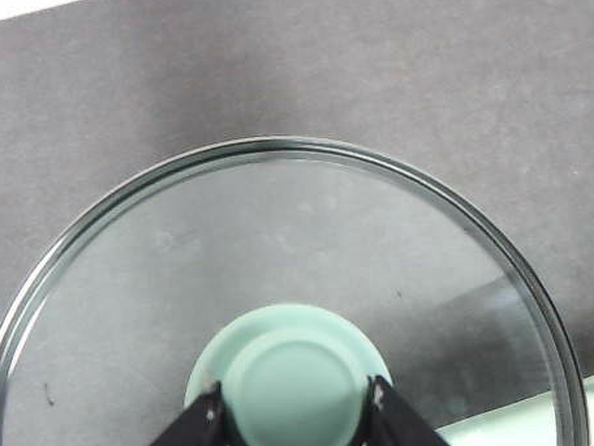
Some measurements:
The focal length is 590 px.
**What distance separates the point at (274, 157) from the camera in centimeters?**
17.8 centimetres

**Which is the closer of the two, the point at (481, 244) or the point at (175, 309)?**
The point at (481, 244)

**Looking at this photo, what's the depth of the point at (167, 398) in centimeters?**
36.3 centimetres

**Give the 3D distance separating the point at (404, 16) and the point at (167, 398). I need it in centimeters.**
33.3 centimetres

**What distance separates the point at (481, 244) from the point at (523, 20) in centimeters?**
36.7 centimetres

**What's the length of the vector from the point at (227, 206) to the point at (274, 157) in centimeters?**
22.8 centimetres

**Work out how far the point at (523, 20) is from the camera's viewpoint. I need it in centimeters.**
47.2 centimetres

**From where the camera stands, is the point at (227, 206) or the point at (404, 16) closer?**
The point at (227, 206)

